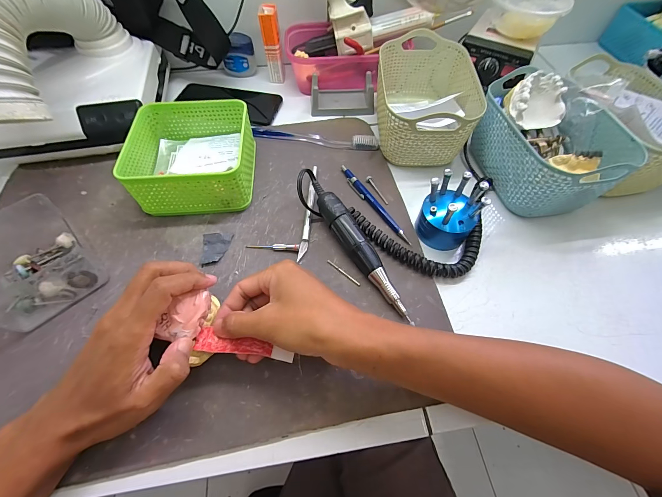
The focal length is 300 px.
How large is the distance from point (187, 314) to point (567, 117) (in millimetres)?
462

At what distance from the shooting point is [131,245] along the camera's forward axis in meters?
0.332

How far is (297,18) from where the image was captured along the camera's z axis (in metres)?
0.486

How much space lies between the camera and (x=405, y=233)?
342 millimetres

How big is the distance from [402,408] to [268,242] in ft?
0.693

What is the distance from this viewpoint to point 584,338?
0.285 m

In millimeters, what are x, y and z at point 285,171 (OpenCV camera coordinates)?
(-60, -102, 395)

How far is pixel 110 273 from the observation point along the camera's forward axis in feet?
1.026

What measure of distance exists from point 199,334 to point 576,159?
39.9cm

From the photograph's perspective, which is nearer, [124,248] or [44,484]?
[44,484]

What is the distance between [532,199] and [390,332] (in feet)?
0.801

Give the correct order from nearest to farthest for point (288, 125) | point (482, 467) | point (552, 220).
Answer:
point (552, 220) → point (288, 125) → point (482, 467)

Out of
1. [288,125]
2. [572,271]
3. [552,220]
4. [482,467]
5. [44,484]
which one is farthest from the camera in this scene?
[482,467]

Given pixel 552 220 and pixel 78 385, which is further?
pixel 552 220

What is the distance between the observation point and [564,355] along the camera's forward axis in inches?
8.21

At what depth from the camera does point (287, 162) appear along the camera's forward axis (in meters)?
0.403

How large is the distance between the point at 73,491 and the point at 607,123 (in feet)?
1.996

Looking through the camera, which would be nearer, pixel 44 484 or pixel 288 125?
pixel 44 484

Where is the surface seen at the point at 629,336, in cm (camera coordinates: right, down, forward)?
(28.8, 8.5, 28.8)

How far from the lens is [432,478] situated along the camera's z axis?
1.308ft

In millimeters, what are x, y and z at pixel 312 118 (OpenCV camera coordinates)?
(-28, -198, 456)

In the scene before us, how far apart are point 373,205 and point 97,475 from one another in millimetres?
347

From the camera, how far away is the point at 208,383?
262 millimetres
